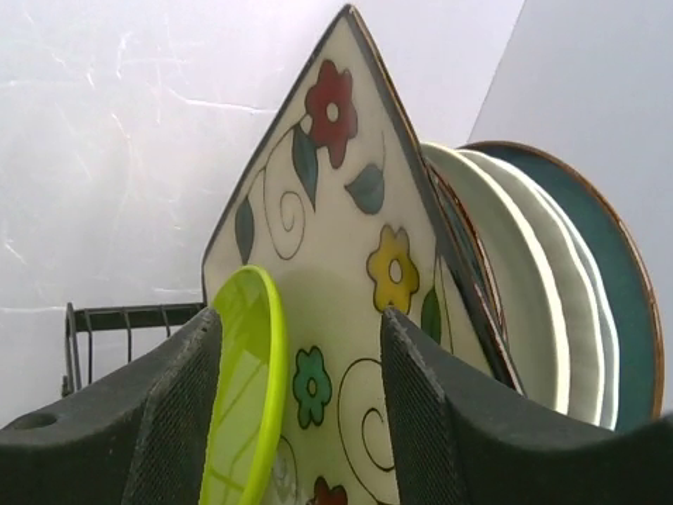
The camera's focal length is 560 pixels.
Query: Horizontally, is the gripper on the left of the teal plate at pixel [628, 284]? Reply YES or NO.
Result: YES
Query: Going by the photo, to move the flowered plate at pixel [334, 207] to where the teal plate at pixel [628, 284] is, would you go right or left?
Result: Right
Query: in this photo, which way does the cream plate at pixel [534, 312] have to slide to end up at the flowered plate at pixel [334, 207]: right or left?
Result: Left
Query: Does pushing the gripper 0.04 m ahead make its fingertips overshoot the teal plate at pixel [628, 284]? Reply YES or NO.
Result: NO
